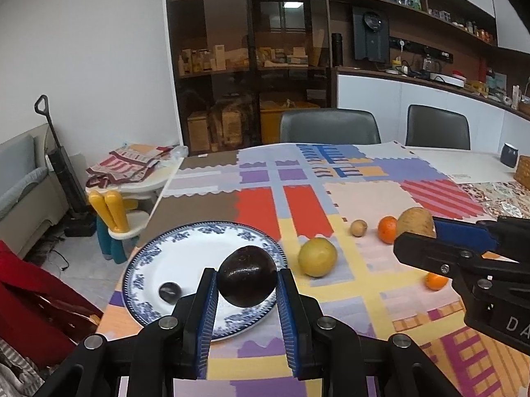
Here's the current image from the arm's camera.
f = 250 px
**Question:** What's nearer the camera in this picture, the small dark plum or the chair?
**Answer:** The small dark plum.

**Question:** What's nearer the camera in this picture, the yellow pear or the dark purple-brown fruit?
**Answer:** The dark purple-brown fruit.

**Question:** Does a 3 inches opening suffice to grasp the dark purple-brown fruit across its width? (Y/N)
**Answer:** Y.

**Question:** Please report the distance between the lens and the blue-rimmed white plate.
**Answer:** 14 inches.

